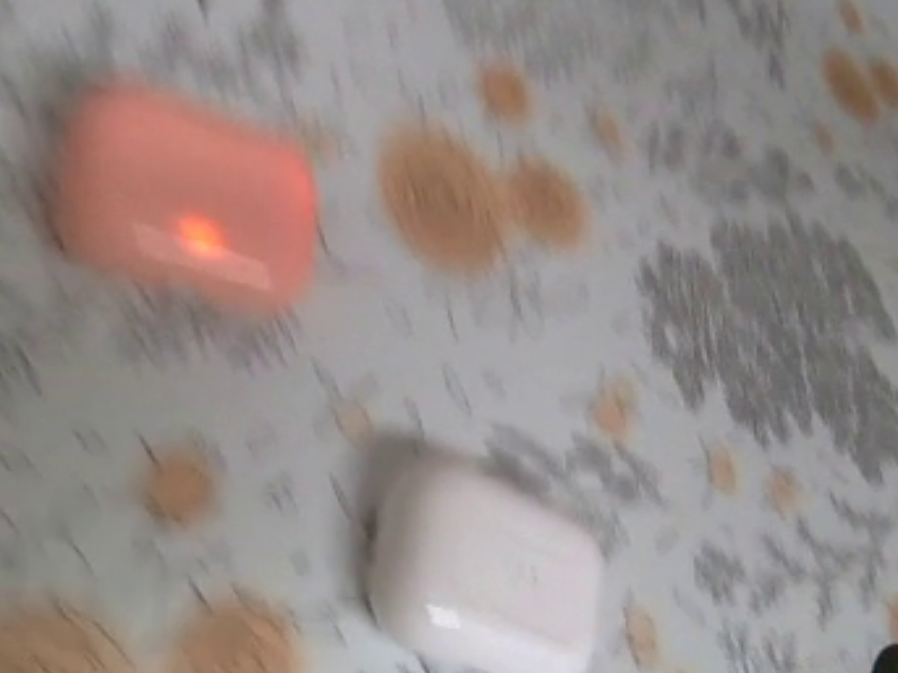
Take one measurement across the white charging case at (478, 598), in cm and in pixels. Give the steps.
Physical size ~ 4.1 cm
Opposite edges: (458, 662), (515, 490)
Apparent size = sqrt((515 - 458)**2 + (662 - 490)**2) = 181 px
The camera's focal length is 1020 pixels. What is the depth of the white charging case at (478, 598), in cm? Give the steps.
Distance from the camera = focal length * physical size / apparent size = 1020 * 4.1 / 181 = 23.1 cm
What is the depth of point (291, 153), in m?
0.23
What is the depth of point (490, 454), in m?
0.26
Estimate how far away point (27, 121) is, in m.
0.23
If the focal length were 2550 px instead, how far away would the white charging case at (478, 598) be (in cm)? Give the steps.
Distance from the camera = focal length * physical size / apparent size = 2550 * 4.1 / 181 = 57.8 cm
